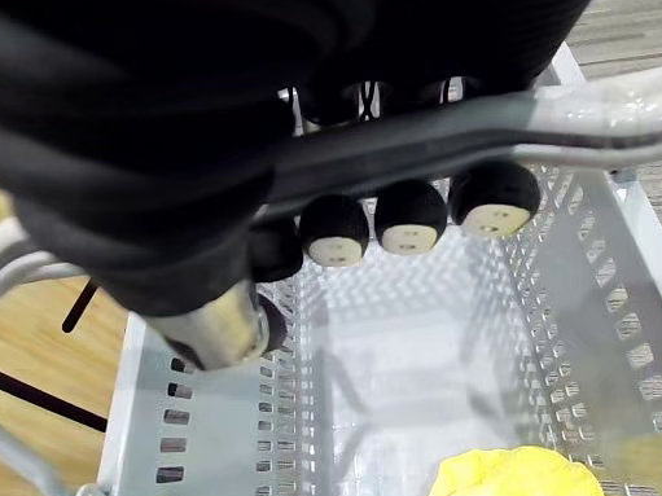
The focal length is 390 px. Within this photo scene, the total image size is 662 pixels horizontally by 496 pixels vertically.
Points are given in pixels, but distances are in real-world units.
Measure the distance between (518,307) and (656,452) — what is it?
0.632ft

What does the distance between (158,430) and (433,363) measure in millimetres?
234

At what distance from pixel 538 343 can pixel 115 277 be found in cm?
32.2

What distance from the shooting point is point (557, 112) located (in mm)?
73

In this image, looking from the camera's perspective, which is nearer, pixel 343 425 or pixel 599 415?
pixel 599 415

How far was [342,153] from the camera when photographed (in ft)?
0.261

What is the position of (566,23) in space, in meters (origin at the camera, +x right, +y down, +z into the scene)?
(0.037, -0.035, 0.063)

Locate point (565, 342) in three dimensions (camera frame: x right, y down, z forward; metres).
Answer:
(0.147, 0.059, 0.243)

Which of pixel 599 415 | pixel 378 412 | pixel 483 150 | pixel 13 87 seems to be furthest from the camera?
pixel 378 412

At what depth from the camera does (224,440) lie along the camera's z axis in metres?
0.246

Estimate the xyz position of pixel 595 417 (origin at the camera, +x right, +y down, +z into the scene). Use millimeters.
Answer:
(143, 92, 208)

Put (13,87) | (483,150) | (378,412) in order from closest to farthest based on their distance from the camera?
1. (13,87)
2. (483,150)
3. (378,412)

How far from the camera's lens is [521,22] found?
61mm

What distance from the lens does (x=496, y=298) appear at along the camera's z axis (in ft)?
1.167

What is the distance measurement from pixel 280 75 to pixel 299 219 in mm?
44

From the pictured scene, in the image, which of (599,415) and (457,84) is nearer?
(457,84)

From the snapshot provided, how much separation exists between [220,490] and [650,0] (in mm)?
1393

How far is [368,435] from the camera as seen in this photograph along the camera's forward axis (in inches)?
13.11

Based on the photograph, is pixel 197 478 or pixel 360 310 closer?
pixel 197 478

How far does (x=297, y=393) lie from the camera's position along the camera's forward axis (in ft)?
1.148

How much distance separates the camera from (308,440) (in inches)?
13.33

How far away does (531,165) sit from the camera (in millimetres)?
82

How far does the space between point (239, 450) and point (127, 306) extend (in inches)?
8.88
